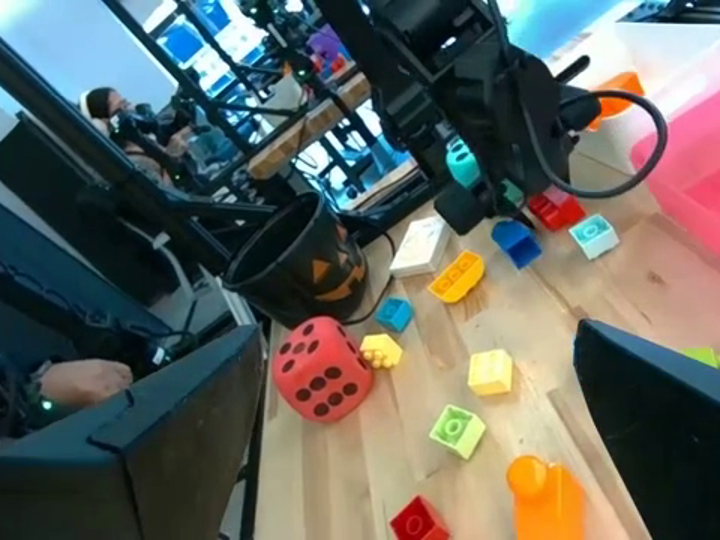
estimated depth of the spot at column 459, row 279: 53 cm
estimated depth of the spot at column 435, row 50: 41 cm
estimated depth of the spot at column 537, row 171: 41 cm
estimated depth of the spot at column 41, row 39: 356 cm
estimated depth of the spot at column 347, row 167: 326 cm
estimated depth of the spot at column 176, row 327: 368 cm
